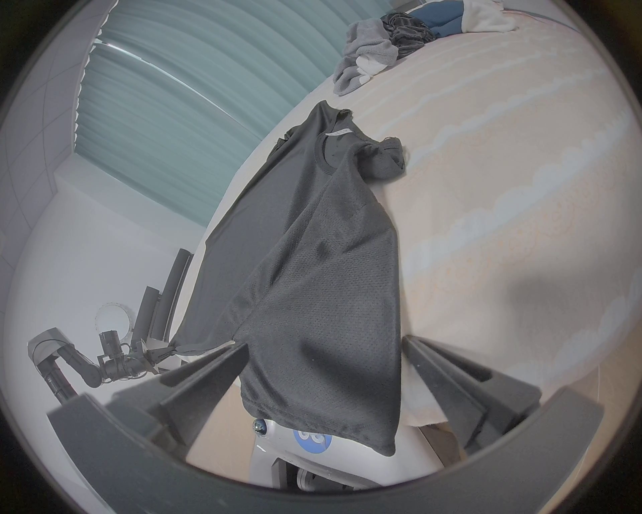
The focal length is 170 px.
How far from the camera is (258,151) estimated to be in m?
0.870

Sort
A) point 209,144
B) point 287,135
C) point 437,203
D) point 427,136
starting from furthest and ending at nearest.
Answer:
1. point 209,144
2. point 287,135
3. point 427,136
4. point 437,203

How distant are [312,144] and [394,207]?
210 mm

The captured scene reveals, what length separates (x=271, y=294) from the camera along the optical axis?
14.2 centimetres

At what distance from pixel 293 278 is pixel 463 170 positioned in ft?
0.460

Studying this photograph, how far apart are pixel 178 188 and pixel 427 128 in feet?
8.703

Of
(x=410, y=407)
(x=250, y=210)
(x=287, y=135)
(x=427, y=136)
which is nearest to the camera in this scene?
(x=410, y=407)

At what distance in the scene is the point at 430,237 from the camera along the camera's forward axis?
86 mm

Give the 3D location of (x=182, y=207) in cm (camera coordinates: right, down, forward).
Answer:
(-199.2, -72.0, 204.1)

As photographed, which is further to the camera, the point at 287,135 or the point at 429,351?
the point at 287,135

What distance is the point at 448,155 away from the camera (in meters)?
0.093

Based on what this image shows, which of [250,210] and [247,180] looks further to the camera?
[247,180]

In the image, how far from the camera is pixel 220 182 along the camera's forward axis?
180.0 cm

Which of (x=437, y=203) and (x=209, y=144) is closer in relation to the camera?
(x=437, y=203)

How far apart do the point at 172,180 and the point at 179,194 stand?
245mm

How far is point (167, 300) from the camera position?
1.593m

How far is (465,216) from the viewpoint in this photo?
0.074 metres

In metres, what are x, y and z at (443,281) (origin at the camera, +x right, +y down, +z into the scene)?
(0.059, 0.012, 0.073)

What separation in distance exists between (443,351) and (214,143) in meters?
2.121

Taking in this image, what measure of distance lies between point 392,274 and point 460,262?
36 millimetres

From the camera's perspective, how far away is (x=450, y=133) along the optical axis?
0.095 metres

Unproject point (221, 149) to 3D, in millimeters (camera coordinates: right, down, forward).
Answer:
(-1019, -1109, 1453)

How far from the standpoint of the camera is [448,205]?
0.273 feet
